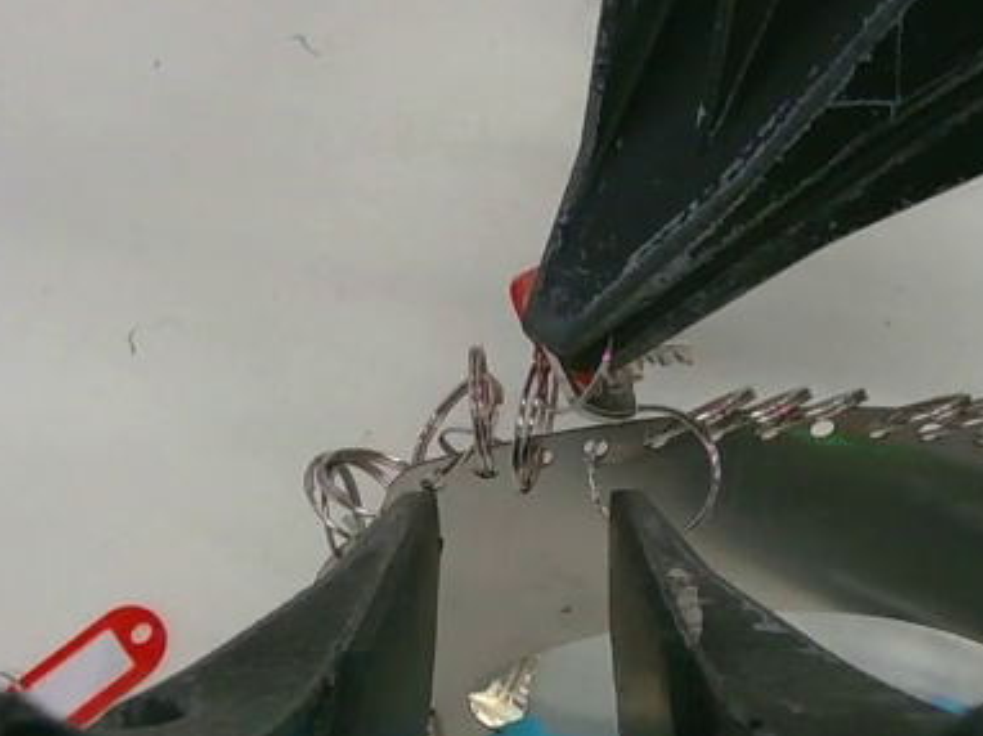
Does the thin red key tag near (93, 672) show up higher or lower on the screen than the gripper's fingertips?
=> The thin red key tag near (93, 672) is lower in the picture.
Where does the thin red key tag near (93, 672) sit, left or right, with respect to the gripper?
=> Left, that's it.
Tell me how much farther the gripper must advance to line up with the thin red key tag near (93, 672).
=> Roughly 0.031 m.
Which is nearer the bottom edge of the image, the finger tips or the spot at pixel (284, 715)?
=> The spot at pixel (284, 715) is nearer the bottom of the image than the finger tips.
